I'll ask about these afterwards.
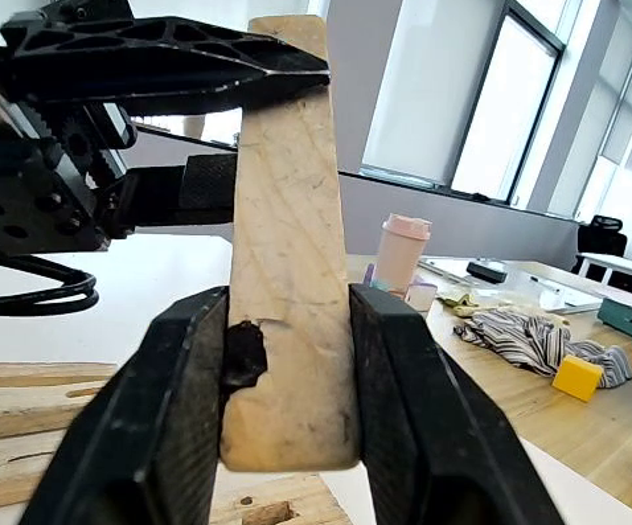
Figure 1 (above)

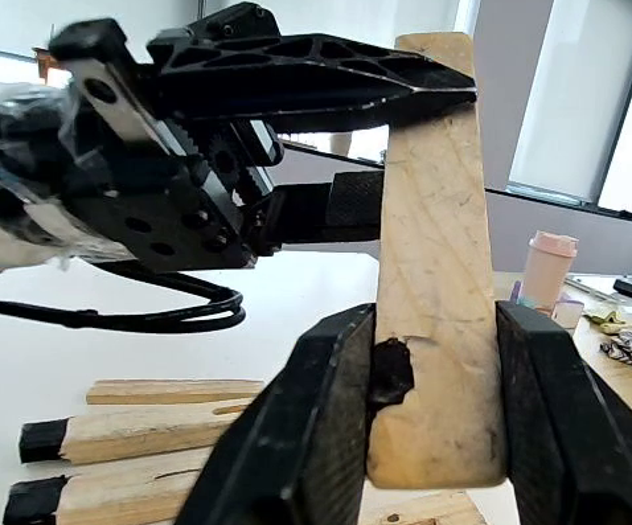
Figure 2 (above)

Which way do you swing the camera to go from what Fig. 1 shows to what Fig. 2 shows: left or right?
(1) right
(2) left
2
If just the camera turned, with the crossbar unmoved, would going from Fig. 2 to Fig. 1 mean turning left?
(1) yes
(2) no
2
